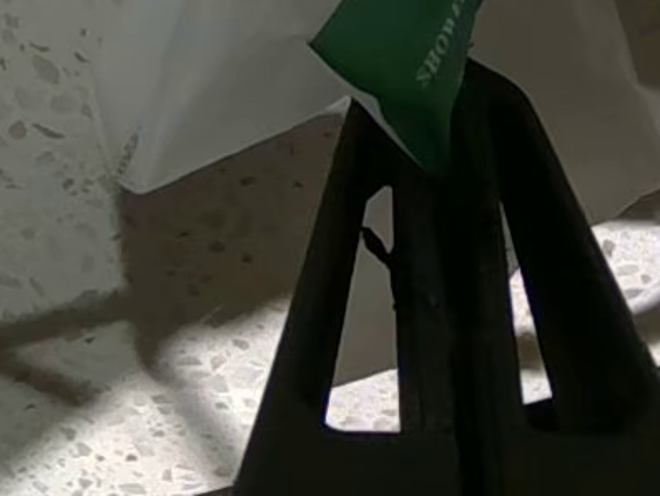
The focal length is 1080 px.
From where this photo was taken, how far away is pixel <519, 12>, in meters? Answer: around 0.141 m
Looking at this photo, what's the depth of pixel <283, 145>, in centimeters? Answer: around 15.7 cm
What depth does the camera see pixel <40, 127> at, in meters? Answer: around 0.157 m
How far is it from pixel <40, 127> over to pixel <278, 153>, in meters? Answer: around 0.035 m
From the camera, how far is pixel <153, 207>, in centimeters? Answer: around 16.5 cm
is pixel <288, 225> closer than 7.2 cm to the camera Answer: no
